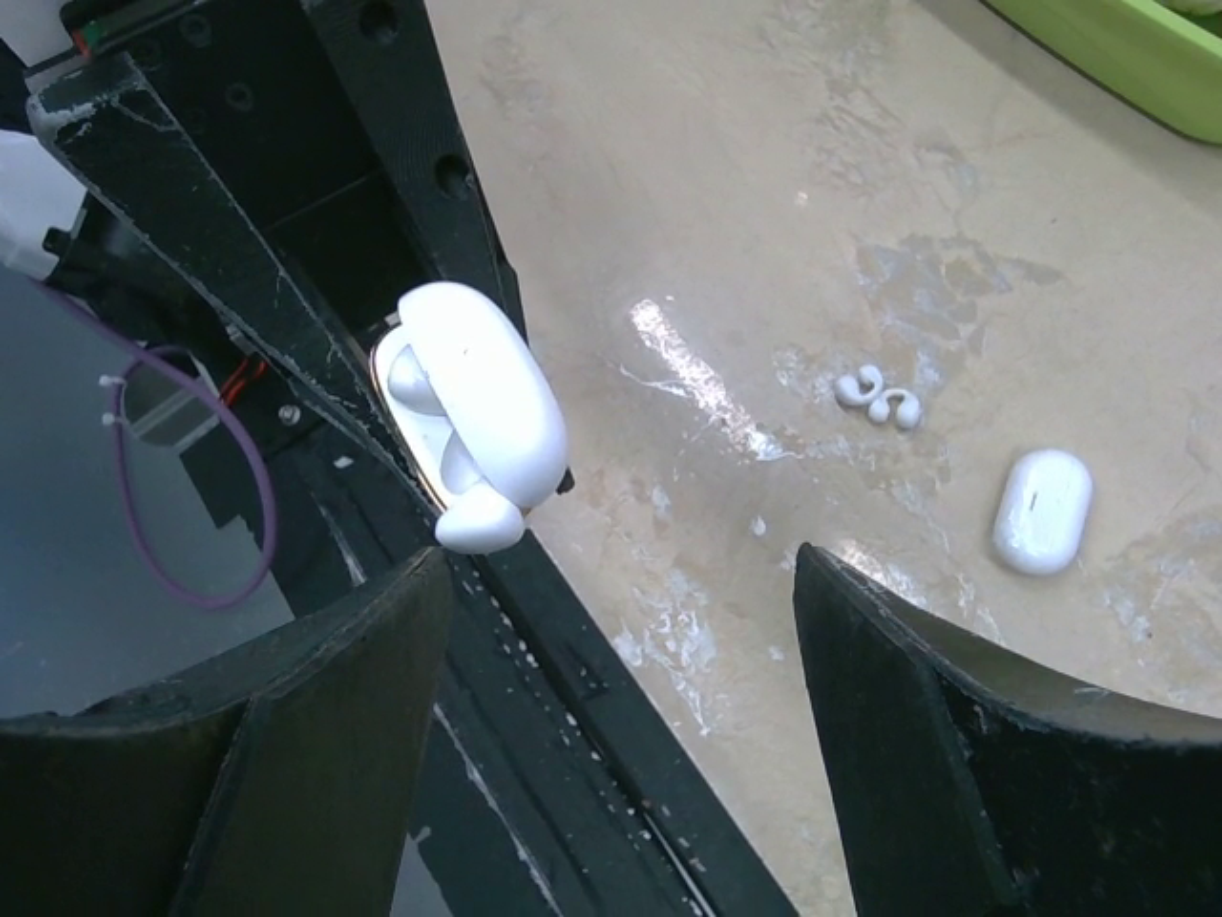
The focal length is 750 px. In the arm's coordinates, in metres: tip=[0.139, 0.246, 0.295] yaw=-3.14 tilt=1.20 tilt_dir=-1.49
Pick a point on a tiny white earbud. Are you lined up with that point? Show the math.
Tiny white earbud: at (860, 390)
Going straight down, the gripper lands at: (724, 660)
Error right in the image ≈ 0.084 m
Error up in the image ≈ 0.150 m
Image right, in the arm's axes = (cos(yaw), sin(yaw)) = (cos(-3.14), sin(-3.14)) = (-1.000, -0.002)
Image up, in the arm's axes = (-sin(yaw), cos(yaw)) = (0.002, -1.000)
Move = error right × image right + error up × image up = 0.084 × (-1.000, -0.002) + 0.150 × (0.002, -1.000) = (-0.084, -0.150) m
New position = tip + move = (0.139, 0.246) + (-0.084, -0.150) = (0.055, 0.096) m
Distance to move = √((-0.084)² + (-0.150)²) = 0.172 m
Lined up (within 0.02 m)? 0.172 ≥ 0.02, so no
